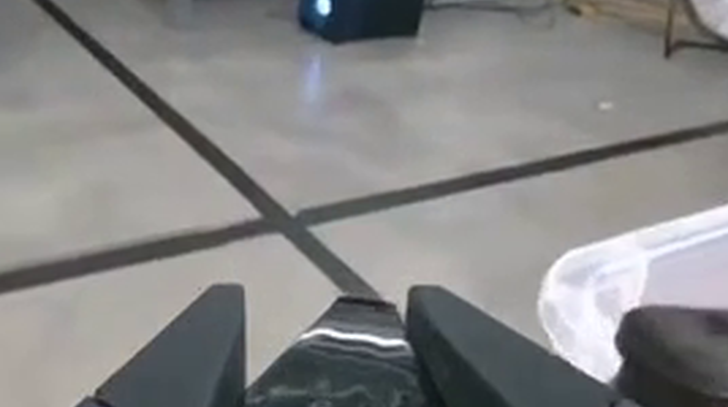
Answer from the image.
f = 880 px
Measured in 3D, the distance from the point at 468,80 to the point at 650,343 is 3.13 meters.
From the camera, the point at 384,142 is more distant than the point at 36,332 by 1.04 meters.
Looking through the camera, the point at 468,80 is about 3.23 meters away.
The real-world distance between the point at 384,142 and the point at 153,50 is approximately 0.92 meters.
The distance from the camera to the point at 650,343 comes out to 0.15 meters.
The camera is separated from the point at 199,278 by 1.86 meters.
